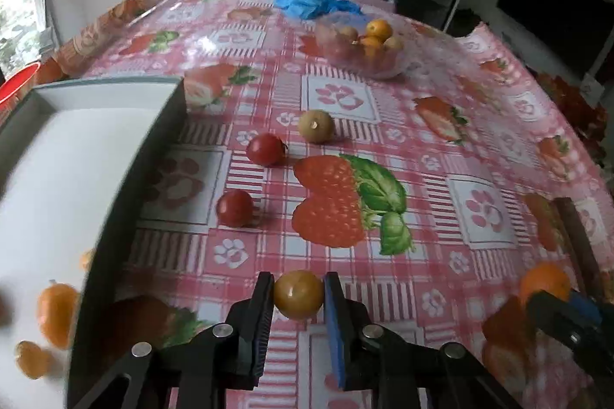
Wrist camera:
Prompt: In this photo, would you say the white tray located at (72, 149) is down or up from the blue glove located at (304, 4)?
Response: down

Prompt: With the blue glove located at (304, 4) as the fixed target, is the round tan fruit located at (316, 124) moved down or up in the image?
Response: up

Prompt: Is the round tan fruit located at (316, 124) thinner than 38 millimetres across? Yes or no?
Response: yes

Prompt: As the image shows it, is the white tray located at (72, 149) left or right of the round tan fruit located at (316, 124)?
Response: left

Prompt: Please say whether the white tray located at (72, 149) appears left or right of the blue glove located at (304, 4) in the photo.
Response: left

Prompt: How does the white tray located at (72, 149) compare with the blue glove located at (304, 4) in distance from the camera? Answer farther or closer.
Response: closer

